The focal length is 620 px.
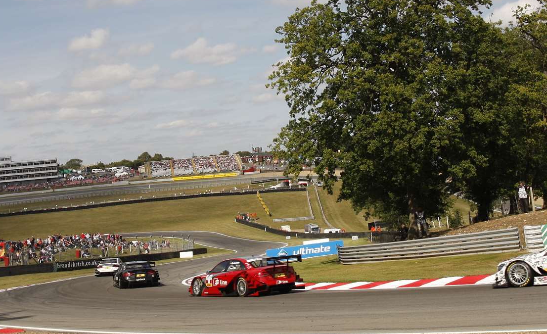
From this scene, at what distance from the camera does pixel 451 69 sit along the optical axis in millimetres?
30887

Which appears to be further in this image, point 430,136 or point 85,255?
point 85,255

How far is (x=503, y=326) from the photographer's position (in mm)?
9783

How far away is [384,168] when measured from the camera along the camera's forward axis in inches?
1293

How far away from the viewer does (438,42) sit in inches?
1268

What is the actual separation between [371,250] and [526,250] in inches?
305

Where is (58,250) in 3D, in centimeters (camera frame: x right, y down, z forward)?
(-1578, 611, 4731)

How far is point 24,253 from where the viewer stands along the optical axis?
45.7 metres

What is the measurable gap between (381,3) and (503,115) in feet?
28.9

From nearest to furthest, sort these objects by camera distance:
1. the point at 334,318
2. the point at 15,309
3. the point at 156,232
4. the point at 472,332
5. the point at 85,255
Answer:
the point at 472,332
the point at 334,318
the point at 15,309
the point at 85,255
the point at 156,232

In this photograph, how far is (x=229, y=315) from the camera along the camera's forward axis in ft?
48.0

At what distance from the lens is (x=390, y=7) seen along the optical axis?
104 feet

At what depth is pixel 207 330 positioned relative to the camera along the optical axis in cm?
1264

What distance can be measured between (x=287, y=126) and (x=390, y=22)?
8051mm

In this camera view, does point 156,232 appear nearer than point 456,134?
No

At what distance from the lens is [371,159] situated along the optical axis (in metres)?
32.6

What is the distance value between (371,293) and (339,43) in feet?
61.9

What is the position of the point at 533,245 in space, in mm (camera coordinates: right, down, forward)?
(9303, 2798, 21863)

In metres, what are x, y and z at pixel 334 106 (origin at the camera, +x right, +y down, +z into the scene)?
(3.25, -3.23, 32.72)

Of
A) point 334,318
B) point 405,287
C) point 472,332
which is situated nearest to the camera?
point 472,332

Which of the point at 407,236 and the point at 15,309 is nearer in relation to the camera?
the point at 15,309

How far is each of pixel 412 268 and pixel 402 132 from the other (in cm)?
945

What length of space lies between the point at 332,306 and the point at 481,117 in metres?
19.6
